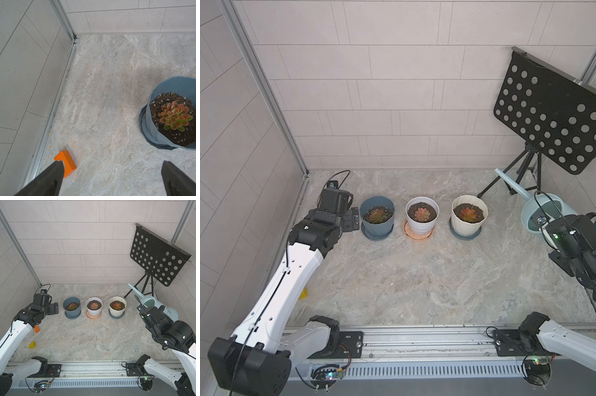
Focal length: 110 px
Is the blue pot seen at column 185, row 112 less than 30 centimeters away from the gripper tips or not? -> Yes
